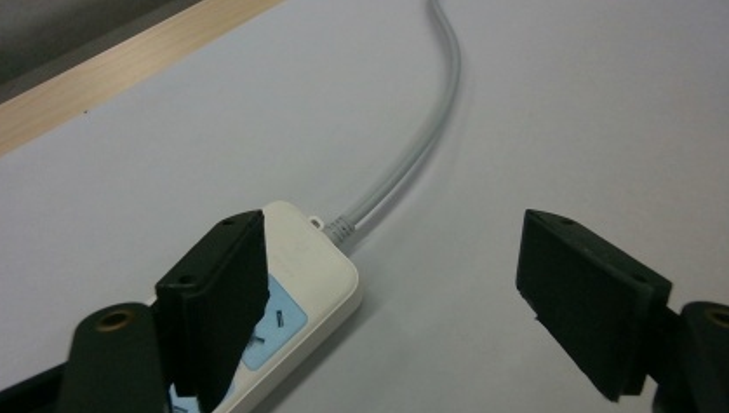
Out of the surface at (174,40) and the power strip at (286,300), which one is the farther away? Answer: the surface at (174,40)
How far from the surface at (246,68) is the power strip at (286,300)? Answer: 21.3 centimetres
How far from the surface at (268,229) is the surface at (427,89)? Answer: 16.3 centimetres
With the surface at (268,229) as zero, what's the depth of the surface at (712,54)? Answer: 8.3 centimetres
Does the camera see the surface at (54,168) at a greater distance than the surface at (627,220)? Answer: yes
What's the range from the camera to the surface at (246,68)? Answer: 31.1 centimetres
I'd like the distance from the camera to the surface at (427,89). Answer: 28.5 centimetres
